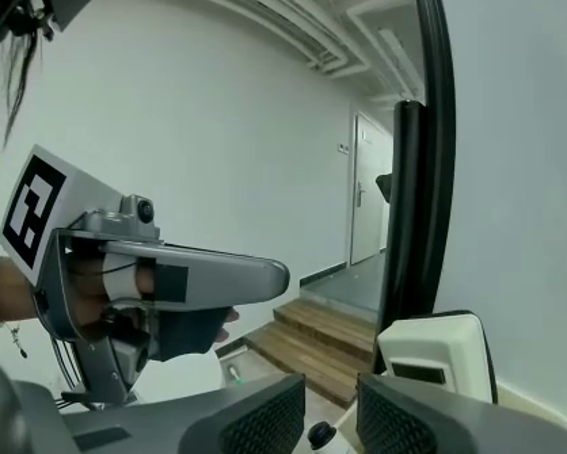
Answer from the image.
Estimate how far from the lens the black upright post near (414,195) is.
12 cm
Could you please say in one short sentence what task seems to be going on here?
Someone seems to be using hand-held grippers to handle things indoors, though the exact goal isn't clear.
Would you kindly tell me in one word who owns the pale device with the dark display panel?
Unknown
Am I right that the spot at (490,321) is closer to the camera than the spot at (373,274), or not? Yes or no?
yes
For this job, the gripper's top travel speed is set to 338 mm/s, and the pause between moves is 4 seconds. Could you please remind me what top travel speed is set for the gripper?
338 mm/s
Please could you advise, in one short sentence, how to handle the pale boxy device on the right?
Touch it gently by its outer casing and avoid pressing on its dark panel.
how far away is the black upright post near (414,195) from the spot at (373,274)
256 cm
